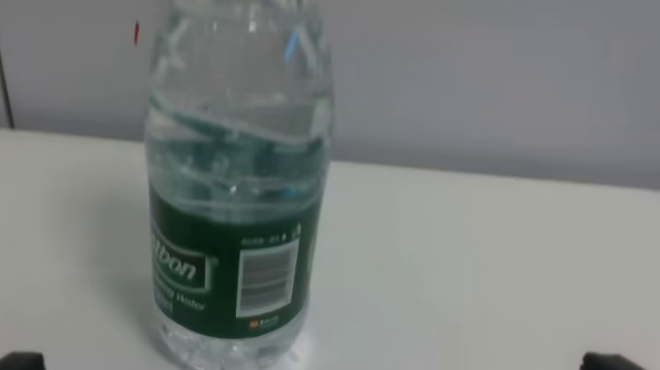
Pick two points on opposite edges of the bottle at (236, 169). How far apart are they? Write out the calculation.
True span ≈ 5.5 cm
Endpoints: (148, 169), (326, 169)
Span in the image = 326 − 148 = 178 px
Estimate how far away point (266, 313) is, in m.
0.239
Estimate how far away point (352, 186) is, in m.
0.377
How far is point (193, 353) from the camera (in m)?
0.254
